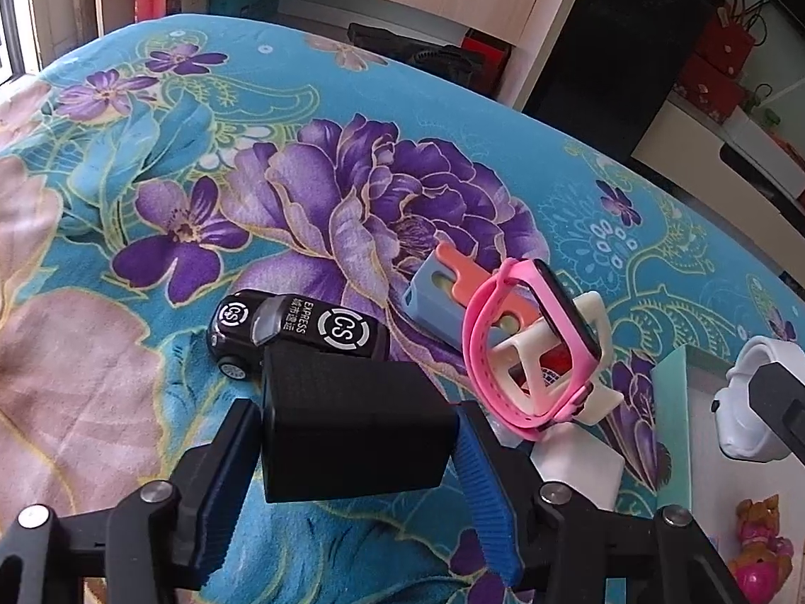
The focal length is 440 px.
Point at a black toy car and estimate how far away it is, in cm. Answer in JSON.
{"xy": [246, 320], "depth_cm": 16.3}
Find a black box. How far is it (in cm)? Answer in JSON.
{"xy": [348, 425], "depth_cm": 10.2}
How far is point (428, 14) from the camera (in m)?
1.272
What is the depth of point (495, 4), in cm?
105.5
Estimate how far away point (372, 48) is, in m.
1.075
